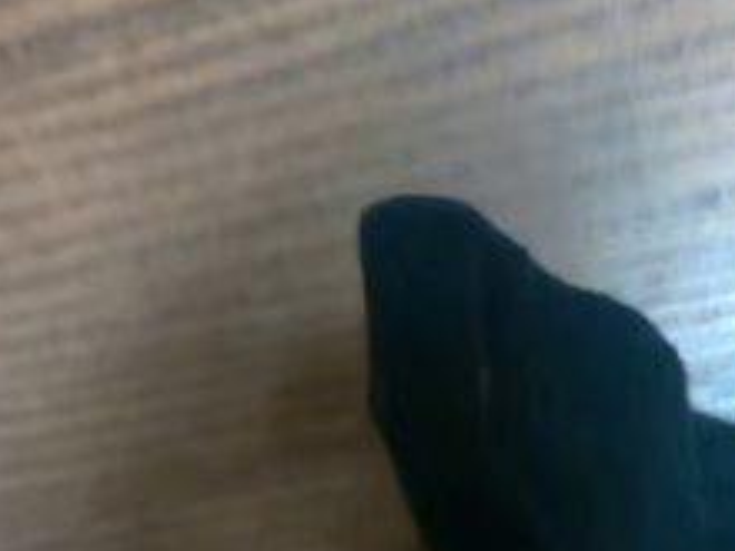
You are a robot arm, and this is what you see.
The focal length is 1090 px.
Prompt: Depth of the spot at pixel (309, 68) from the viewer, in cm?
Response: The camera is 16.8 cm from the spot at pixel (309, 68).

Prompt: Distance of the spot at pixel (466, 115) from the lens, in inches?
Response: It's roughly 6.4 in from the lens.

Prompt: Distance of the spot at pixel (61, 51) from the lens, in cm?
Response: Around 17.5 cm.

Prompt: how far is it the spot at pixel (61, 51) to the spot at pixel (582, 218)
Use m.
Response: 0.083 m

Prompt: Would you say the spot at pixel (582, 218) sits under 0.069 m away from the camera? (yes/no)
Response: No.

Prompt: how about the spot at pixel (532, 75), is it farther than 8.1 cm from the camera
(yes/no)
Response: Yes.

